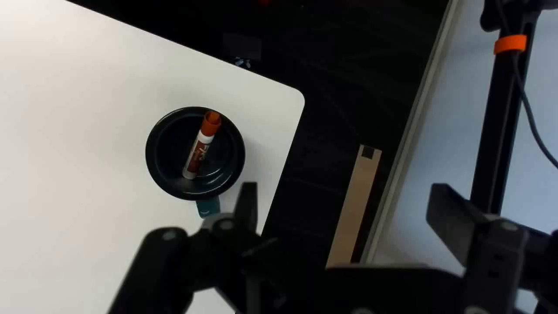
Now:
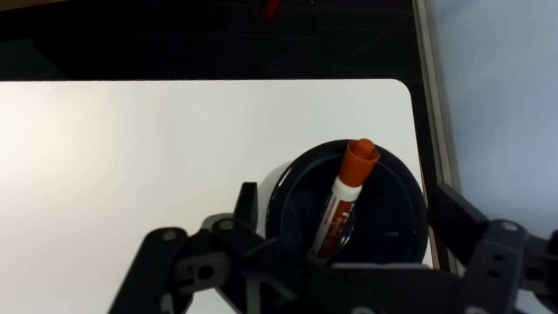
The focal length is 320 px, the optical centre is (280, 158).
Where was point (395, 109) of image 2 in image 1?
[289, 110]
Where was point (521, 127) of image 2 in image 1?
[457, 174]
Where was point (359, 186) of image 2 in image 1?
[209, 137]
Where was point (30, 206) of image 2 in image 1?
[42, 74]
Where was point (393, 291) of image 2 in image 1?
on the gripper
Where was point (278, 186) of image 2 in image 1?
[166, 118]
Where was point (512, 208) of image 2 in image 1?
[420, 234]
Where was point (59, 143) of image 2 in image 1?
[70, 45]
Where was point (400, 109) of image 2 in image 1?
[292, 111]
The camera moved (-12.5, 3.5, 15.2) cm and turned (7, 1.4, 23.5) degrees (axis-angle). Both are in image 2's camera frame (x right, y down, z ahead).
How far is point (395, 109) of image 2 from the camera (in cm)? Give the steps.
Same point in image 1: (289, 110)
Lens distortion: small
Without the rotation = (289, 110) rotated by (-7, -1.4, -23.5) degrees = (270, 150)
Disparity in x = 270 − 395 = -125 px
Pixels from centre = 270 − 280 = -10 px
Depth = (focal length × move right − pixels from centre × move ahead) / disparity = (320 × (-12.5) − (-10) × 15.2) / (-125) = (-4000 − (-152)) / (-125) = -3848 / (-125) = 30.8 cm
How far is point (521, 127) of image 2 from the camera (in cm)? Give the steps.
Same point in image 1: (457, 174)
Lens distortion: small
Without the rotation = (457, 174) rotated by (-7, -1.4, -23.5) degrees = (447, 142)
Disparity in x = 447 − 521 = -74 px
Pixels from centre = 447 − 280 = 167 px
Depth = (focal length × move right − pixels from centre × move ahead) / disparity = (320 × (-12.5) − 167 × 15.2) / (-74) = (-4000 − 2538.4) / (-74) = -6538.4 / (-74) = 88.4 cm
